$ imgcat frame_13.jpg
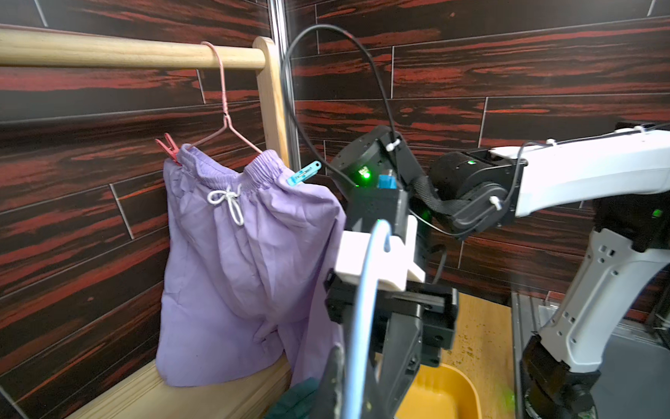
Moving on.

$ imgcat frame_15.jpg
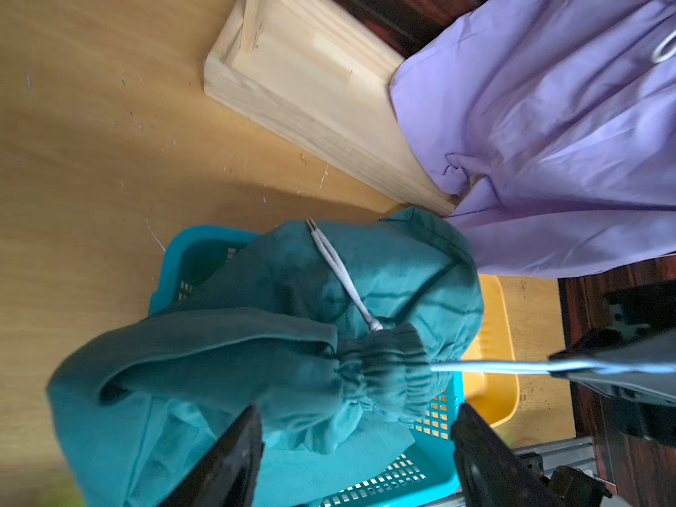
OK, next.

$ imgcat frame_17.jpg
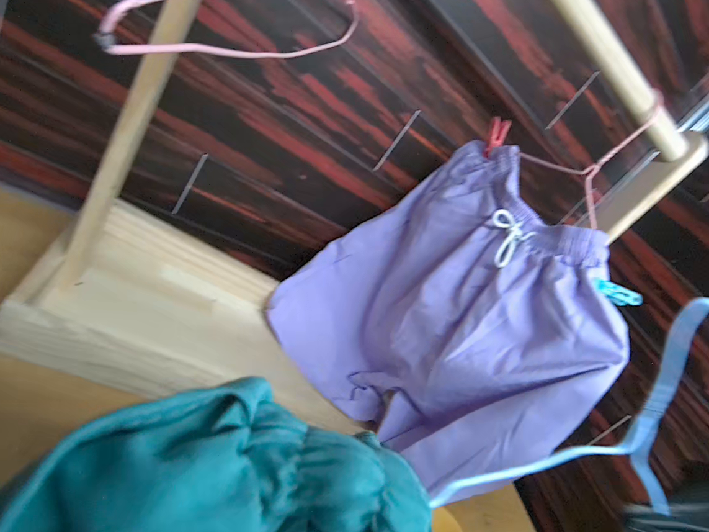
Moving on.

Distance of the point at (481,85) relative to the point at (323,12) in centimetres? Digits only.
25
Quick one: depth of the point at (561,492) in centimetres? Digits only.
75
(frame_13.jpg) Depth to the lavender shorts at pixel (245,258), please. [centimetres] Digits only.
45
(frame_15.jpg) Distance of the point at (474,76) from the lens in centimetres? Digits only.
49
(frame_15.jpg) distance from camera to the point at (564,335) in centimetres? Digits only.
67
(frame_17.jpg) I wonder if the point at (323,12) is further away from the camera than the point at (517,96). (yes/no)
no
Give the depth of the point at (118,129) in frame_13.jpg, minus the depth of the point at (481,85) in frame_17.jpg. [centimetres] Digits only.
-17
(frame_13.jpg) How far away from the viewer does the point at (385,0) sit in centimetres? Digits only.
60
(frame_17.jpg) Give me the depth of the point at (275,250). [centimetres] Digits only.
75
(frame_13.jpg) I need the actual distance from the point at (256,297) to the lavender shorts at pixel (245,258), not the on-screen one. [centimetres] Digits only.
7
